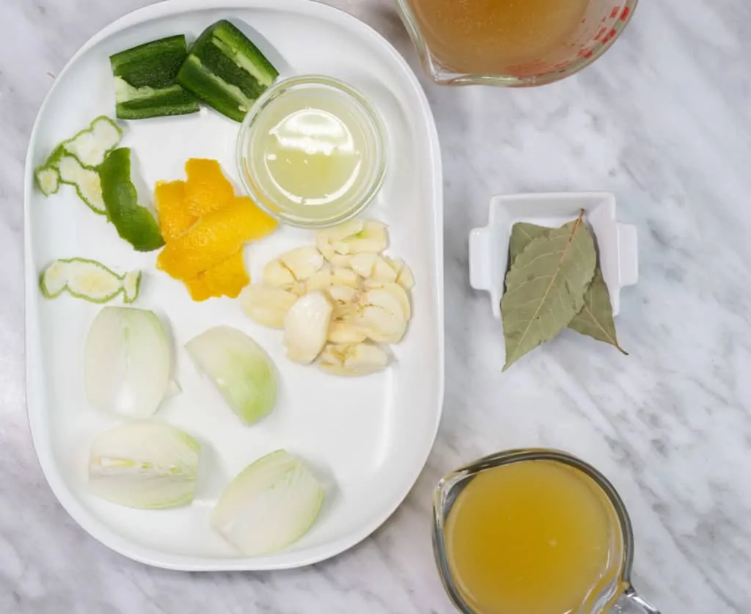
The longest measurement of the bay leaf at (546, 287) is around 8.2 cm.
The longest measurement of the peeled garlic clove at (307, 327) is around 3.5 cm.
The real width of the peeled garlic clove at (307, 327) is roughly 2.1 cm.
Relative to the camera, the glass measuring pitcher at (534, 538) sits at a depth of 57.2 cm.
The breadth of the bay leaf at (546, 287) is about 3.7 cm.
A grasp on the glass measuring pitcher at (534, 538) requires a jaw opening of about 7.5 cm.
